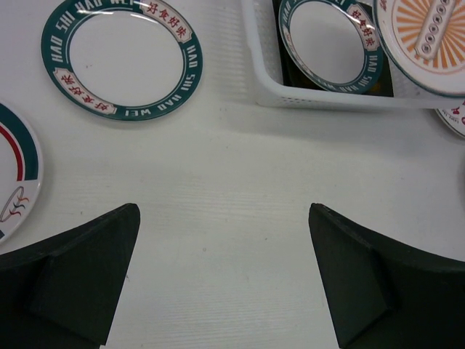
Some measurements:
Prompt: Suppose two grippers wait at opposite side edges of the image. Which one, left or right, has the shorter reach to the loose plate at pixel <124, 61>?
Response: left

Prompt: Suppose the image is mirrored so that its top and bottom trade places. Is the loose plate at pixel <124, 61> then on the right or left side?
Response: left

